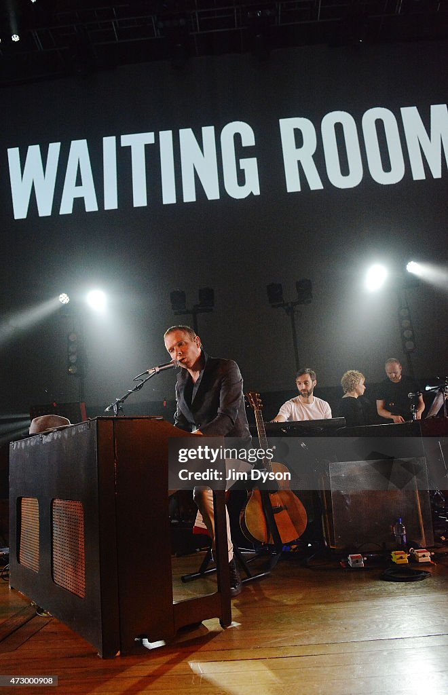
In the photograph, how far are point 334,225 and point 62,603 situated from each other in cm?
611

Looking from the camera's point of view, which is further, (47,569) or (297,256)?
(297,256)

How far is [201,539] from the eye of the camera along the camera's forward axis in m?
4.17

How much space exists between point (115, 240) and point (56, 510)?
213 inches

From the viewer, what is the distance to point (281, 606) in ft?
7.49

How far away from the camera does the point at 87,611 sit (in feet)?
5.54

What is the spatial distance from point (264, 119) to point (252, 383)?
12.0 feet

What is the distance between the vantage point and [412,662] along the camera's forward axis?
154cm

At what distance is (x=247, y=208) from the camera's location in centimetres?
697

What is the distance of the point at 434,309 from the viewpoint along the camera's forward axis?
22.1ft

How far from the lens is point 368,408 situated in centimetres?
549

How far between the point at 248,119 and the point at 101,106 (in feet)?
6.84

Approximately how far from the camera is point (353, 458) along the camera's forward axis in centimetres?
380

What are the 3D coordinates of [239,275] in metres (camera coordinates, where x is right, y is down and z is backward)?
(0.21, -1.01, -6.94)

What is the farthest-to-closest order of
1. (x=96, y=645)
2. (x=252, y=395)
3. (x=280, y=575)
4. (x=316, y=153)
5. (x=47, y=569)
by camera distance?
(x=316, y=153) > (x=252, y=395) > (x=280, y=575) > (x=47, y=569) > (x=96, y=645)

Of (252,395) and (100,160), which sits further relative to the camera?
(100,160)

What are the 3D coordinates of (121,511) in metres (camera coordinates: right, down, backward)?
(-0.35, 0.56, -1.71)

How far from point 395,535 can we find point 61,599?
2.29m

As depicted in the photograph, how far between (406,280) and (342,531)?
4240mm

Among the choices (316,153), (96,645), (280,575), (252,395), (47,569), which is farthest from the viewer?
(316,153)

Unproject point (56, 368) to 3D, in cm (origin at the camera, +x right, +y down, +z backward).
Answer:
(-230, 29, -684)

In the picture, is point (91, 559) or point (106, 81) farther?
point (106, 81)

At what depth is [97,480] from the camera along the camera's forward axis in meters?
1.67
